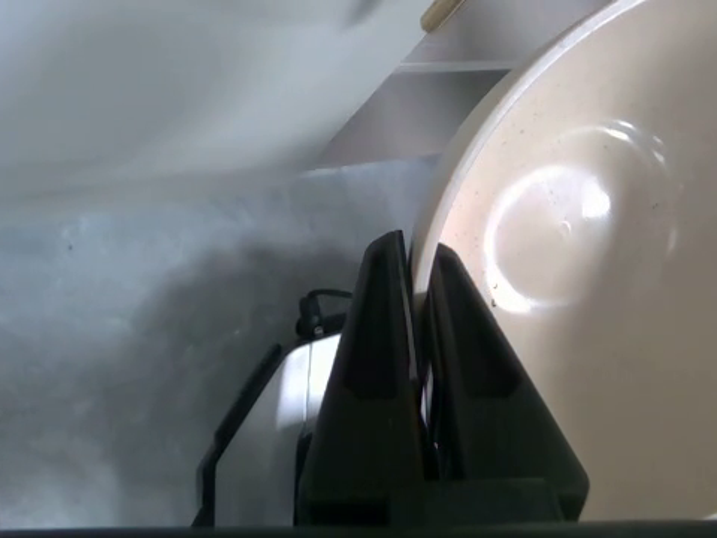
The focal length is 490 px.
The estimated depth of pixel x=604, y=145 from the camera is 5.9 in.
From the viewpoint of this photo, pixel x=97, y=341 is 26.5 in away.
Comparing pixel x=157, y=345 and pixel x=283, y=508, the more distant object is pixel x=157, y=345.
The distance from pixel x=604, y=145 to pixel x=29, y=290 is 28.1 in.
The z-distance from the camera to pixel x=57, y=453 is 25.8 in.
